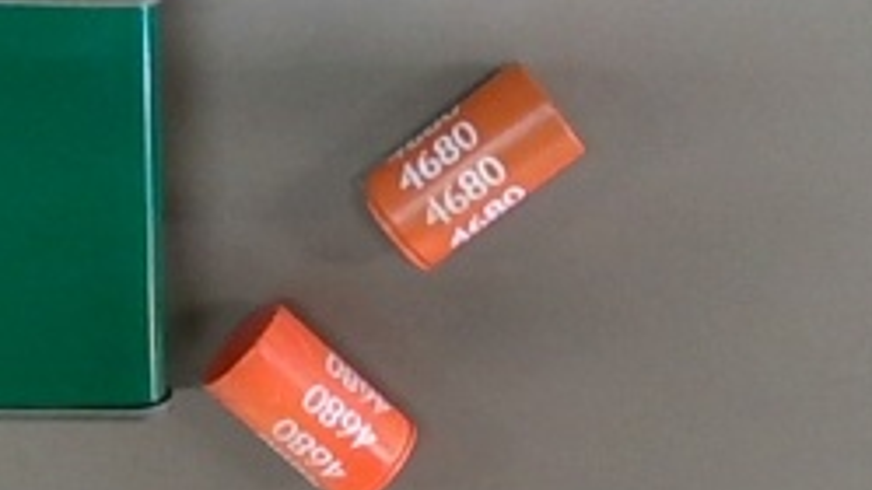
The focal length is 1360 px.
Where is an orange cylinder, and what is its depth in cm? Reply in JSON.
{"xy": [495, 141], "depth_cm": 51.9}
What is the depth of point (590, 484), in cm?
59.8
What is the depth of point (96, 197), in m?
0.49
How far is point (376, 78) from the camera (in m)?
0.54
